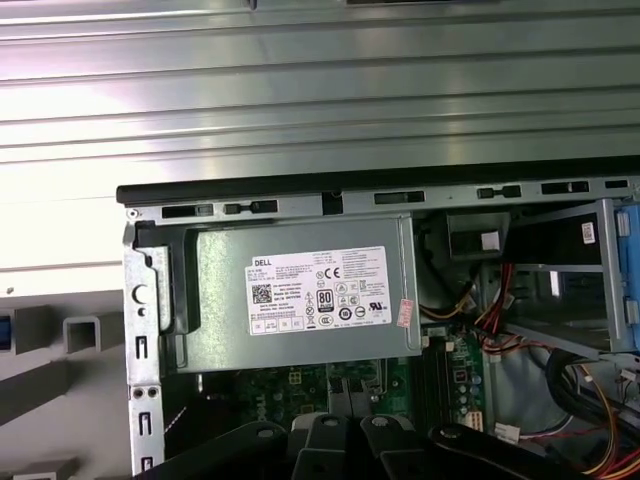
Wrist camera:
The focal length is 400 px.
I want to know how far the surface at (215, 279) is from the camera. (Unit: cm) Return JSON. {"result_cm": 21.5}
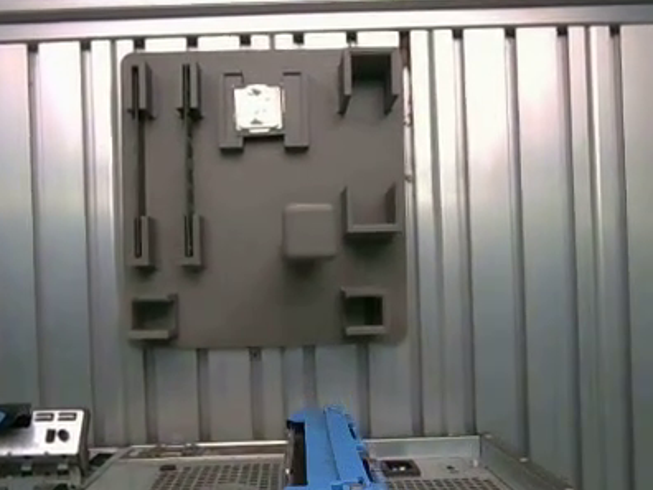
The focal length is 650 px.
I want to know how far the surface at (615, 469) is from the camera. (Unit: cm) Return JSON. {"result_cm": 48.7}
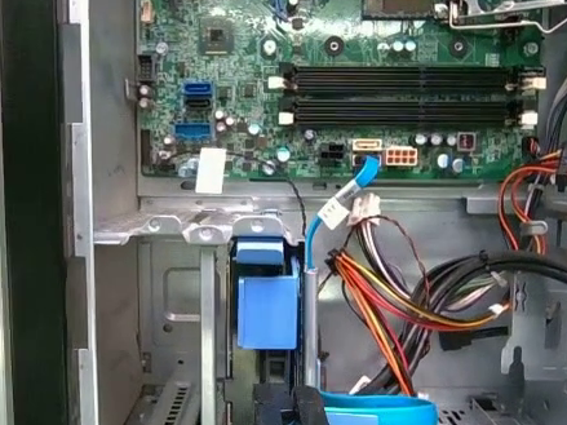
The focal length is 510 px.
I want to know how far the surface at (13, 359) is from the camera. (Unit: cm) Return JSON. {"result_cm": 16.4}
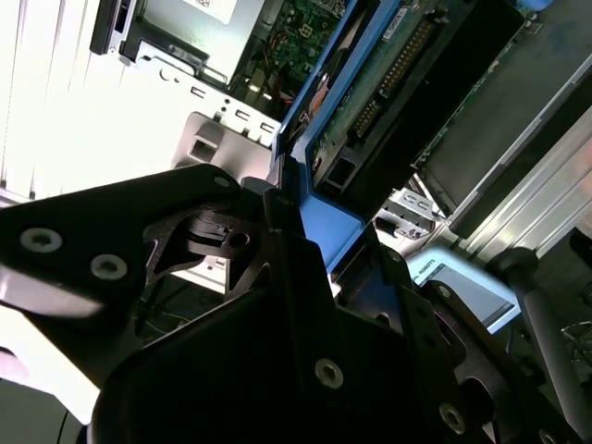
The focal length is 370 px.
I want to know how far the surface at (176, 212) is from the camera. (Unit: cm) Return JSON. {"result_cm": 9.0}
